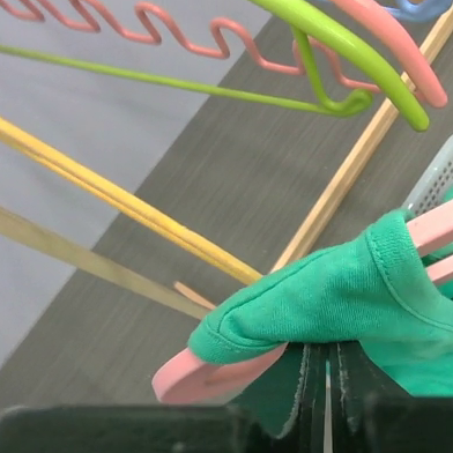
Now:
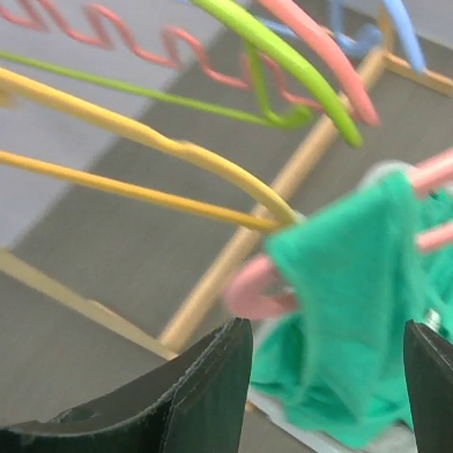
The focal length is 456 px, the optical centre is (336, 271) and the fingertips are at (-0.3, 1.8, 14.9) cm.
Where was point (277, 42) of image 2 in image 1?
[329, 24]
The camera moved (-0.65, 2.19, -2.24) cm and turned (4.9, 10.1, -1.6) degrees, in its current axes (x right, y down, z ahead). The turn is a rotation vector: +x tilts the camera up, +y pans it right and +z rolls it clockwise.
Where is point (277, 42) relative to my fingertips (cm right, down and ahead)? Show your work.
Match in image 1: (329, 24)
Lens distortion: small
With the camera's turn undone = (329, 24) rotated by (-4.9, -10.1, 1.6) degrees = (256, 68)
Shift in y = 68 - 42 = 26 px
Pixels from centre = 68 - 271 = -203 px
Depth = (focal length × move down - pixels from centre × move ahead) / shift = (456 × 2.19 - (-203) × (-2.24)) / 26 = (998.64 - 454.72) / 26 = 543.92 / 26 = 20.9 cm
Right of the camera = (x - centre x) × depth / focal length = (277 - 336) × 20.9 / 456 = -2.7 cm
Down from the camera = (y - centre y) × depth / focal length = (42 - 271) × 20.9 / 456 = -10.5 cm
Offset = (right, down, depth) - fingertips = (-2.7, -10.5, 20.9) - (-0.3, 1.8, 14.9) = (-2.4, -12.3, 6.0) cm
Would the fingertips close on that exact spot? no
